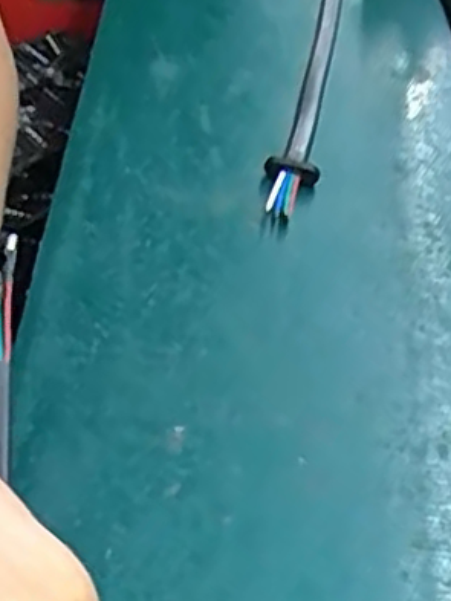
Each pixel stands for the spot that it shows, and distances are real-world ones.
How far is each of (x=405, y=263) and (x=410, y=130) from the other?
0.226ft

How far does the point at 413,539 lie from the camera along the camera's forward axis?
249mm

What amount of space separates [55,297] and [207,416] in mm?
68

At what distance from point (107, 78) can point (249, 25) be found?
0.073 meters

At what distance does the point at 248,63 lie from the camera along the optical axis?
37.3 cm

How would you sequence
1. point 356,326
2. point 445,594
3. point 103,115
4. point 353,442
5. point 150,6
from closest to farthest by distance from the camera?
point 445,594
point 353,442
point 356,326
point 103,115
point 150,6

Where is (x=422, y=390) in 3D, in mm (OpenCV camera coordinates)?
(64, 29, 279)

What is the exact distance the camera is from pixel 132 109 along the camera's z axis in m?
0.349

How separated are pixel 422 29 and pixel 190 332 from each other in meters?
0.196

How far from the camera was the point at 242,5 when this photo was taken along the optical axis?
39.6 cm

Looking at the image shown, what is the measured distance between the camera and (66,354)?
28.3cm

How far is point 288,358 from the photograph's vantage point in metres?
0.289

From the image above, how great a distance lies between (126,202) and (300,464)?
12.0 centimetres

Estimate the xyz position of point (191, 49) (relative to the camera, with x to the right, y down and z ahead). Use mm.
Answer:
(-14, -109, 377)

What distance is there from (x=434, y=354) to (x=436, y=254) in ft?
0.144

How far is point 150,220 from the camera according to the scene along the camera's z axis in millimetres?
318

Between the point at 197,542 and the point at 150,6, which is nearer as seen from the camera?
the point at 197,542

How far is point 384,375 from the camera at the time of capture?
284mm

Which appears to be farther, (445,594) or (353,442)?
(353,442)

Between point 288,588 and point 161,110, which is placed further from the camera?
point 161,110

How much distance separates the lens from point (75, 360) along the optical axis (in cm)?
28.1

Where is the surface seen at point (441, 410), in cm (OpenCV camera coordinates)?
(6.9, 3.5, 27.4)

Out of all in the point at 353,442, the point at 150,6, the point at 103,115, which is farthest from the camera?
the point at 150,6
